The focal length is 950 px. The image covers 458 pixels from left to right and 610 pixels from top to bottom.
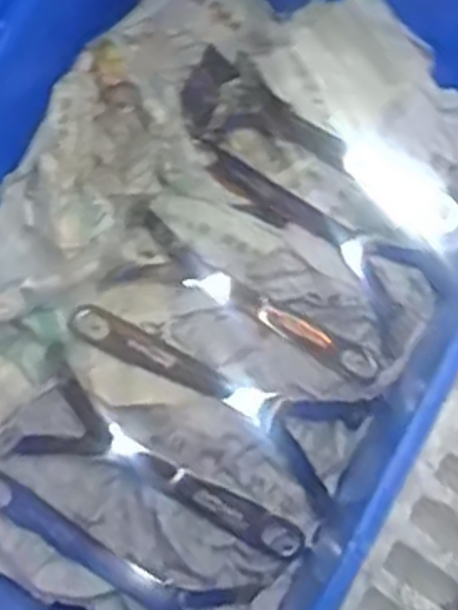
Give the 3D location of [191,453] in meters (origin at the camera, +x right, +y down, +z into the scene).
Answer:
(-0.025, 0.099, 0.651)

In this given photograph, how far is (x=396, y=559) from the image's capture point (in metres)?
0.641

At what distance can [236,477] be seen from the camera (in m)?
0.662

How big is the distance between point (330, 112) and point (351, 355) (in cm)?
18.3

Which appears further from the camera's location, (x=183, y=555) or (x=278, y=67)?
(x=278, y=67)

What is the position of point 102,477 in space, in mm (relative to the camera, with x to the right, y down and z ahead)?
(-87, 117, 664)

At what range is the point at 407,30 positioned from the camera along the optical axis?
0.706 metres

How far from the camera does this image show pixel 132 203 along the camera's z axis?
73.2cm

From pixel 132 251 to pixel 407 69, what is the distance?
0.249 meters

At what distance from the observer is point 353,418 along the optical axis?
699 millimetres

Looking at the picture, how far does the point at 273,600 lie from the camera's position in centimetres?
65.5

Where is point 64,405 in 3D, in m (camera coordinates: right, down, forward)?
(-0.115, 0.069, 0.669)

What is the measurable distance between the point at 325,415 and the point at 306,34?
0.293 metres

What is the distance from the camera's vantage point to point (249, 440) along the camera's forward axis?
0.659m

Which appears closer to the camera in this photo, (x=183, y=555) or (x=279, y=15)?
(x=183, y=555)

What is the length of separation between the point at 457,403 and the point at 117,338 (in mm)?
237

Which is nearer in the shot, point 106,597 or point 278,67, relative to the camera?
point 106,597

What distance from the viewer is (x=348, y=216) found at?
27.25 inches

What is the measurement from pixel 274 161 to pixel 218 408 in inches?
7.64

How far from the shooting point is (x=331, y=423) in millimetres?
696

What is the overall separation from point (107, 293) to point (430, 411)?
0.251 metres
